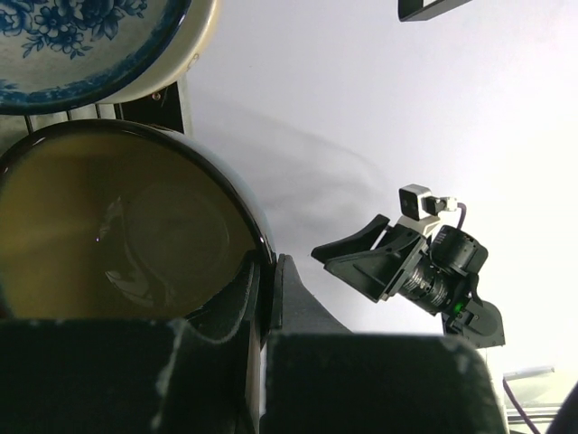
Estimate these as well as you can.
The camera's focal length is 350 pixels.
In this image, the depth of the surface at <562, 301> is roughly 798 mm.
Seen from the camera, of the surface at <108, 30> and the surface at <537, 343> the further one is the surface at <537, 343>.
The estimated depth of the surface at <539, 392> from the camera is 891 mm.
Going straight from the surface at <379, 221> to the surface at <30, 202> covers 419 mm.
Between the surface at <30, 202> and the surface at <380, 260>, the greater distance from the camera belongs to the surface at <380, 260>.
